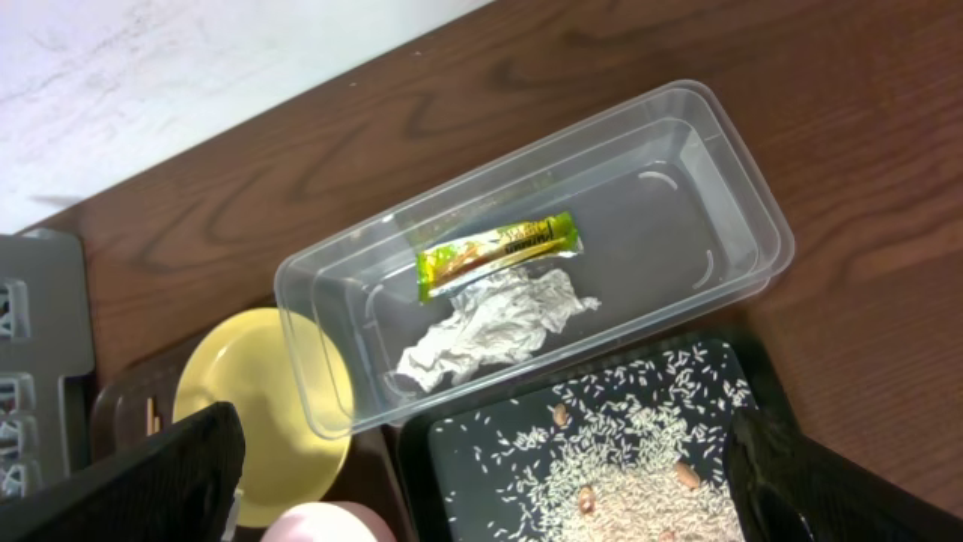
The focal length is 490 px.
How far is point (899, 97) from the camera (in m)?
0.36
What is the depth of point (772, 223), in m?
0.27
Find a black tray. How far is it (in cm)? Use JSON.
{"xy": [489, 404], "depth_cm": 39.5}
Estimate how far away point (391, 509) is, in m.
0.40
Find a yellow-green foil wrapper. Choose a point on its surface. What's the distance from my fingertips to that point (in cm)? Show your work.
Where the fingertips would meet: pixel (476, 448), depth ~ 9.5 cm
Yellow-green foil wrapper: pixel (467, 258), depth ~ 39.8 cm
Forward = object depth - fingertip depth = 39.8 - 9.5 = 30.3 cm
Right of the fingertips ~ -0.8 cm
Down from the fingertips ~ -4.3 cm
Distance = sqrt(forward**2 + right**2 + down**2) = sqrt(30.3**2 + (-0.8)**2 + (-4.3)**2) = 30.6 cm
